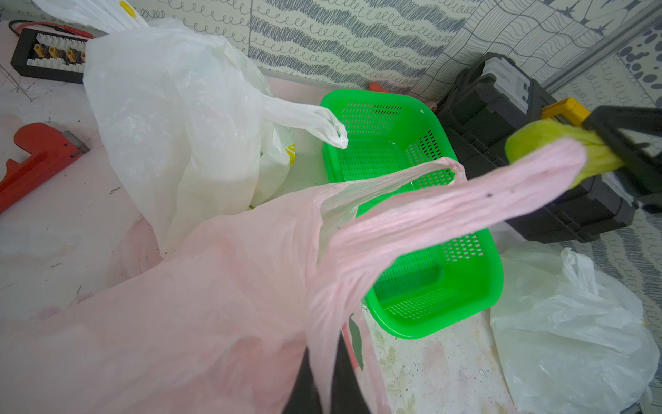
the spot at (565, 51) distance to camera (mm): 578
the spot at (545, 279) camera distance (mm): 409
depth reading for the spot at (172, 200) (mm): 258
